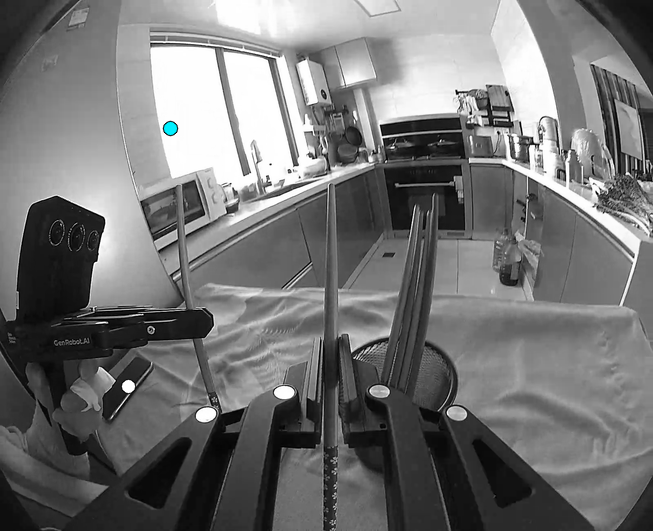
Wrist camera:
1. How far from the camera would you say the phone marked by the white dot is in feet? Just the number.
1.0
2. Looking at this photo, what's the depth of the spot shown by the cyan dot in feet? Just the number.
3.6
